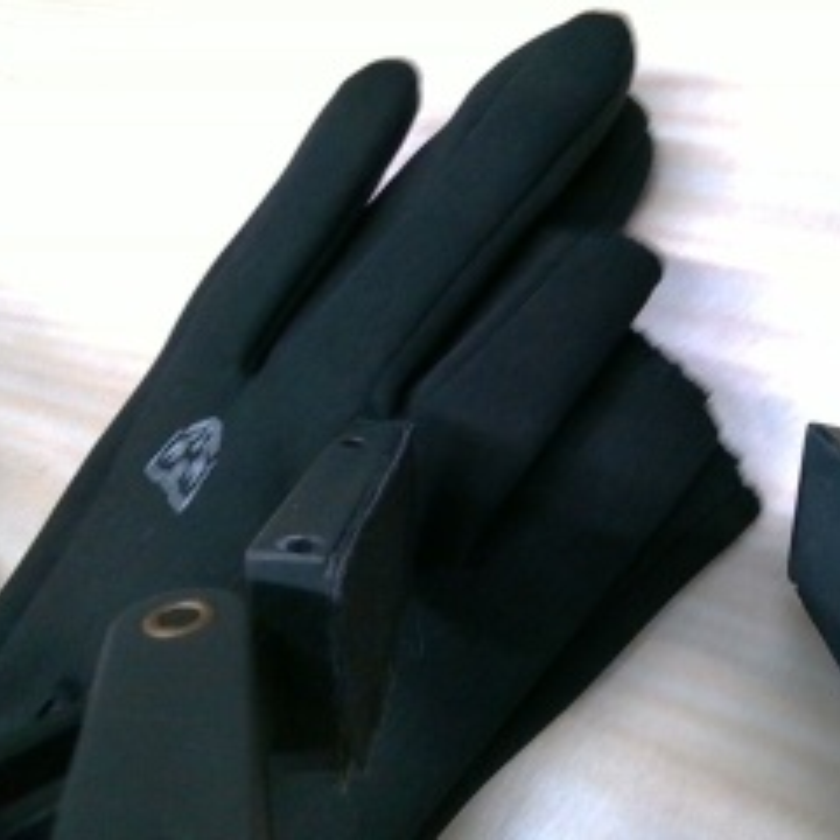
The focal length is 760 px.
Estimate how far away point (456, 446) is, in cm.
10.8
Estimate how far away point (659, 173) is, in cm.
14.7
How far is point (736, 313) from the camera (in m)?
0.133
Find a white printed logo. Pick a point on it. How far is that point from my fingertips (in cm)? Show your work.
Where the fingertips would meet: at (590, 478), depth ≈ 11.2 cm
White printed logo: at (180, 467), depth ≈ 13.4 cm
Forward = object depth - fingertip depth = 13.4 - 11.2 = 2.2 cm
Right of the fingertips ≈ -7.1 cm
Down from the fingertips ≈ 0.0 cm
Distance = √(forward² + right² + down²) = √(2.2² + (-7.1)² + 0.0²) = 7.4 cm
